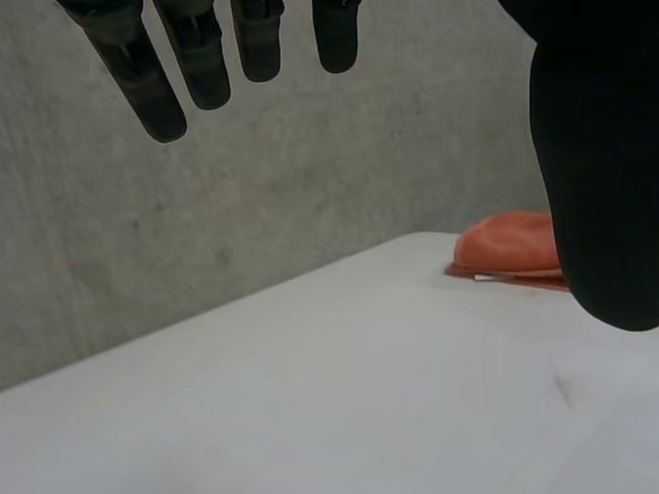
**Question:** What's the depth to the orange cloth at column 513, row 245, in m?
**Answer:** 0.602 metres

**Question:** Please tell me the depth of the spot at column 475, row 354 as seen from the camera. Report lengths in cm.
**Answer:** 44.7 centimetres

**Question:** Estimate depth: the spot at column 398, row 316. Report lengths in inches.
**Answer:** 22.4 inches

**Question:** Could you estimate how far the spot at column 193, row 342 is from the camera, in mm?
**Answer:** 607 millimetres

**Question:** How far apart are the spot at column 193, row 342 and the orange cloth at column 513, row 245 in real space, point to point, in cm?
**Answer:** 42.9 centimetres

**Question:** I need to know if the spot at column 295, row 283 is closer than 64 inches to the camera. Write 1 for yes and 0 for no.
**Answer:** 1

